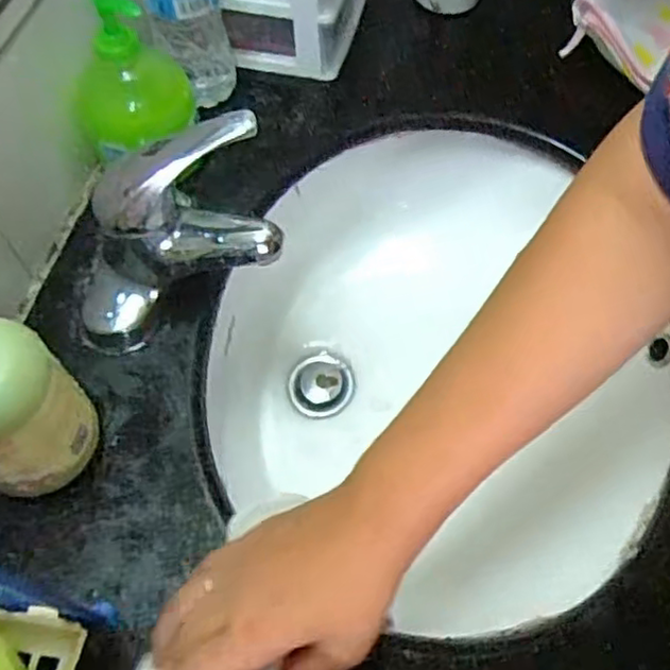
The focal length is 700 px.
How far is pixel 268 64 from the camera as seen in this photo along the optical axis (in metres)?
0.670

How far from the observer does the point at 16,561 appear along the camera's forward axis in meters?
0.465

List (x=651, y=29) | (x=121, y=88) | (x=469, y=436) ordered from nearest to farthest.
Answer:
(x=469, y=436)
(x=121, y=88)
(x=651, y=29)

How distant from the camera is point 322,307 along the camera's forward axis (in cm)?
69.7

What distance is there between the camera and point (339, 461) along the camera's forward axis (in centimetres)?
66.5

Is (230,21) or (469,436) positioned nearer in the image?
(469,436)

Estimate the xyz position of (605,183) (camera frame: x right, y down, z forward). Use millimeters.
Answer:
(137, -77, 338)

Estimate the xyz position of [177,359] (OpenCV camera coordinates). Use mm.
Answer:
(-111, 15, 529)

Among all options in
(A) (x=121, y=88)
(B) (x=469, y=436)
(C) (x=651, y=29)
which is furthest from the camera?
(C) (x=651, y=29)

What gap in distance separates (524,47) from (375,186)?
0.274 metres

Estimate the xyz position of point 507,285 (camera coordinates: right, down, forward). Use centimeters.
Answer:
(9.4, -2.7, 37.9)

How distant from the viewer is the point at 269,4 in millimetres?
605

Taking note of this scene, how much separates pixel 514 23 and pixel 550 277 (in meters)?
0.518

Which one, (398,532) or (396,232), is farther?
(396,232)

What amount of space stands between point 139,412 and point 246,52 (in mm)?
359

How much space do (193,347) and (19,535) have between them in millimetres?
153

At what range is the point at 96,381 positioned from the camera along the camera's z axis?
51.7cm

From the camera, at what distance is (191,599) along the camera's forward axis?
1.343ft

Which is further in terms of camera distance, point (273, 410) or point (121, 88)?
point (273, 410)

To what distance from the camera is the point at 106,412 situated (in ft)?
1.663

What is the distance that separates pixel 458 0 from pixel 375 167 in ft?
0.669

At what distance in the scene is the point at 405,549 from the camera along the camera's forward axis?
1.249 ft

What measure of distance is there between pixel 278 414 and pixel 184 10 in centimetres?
36.2
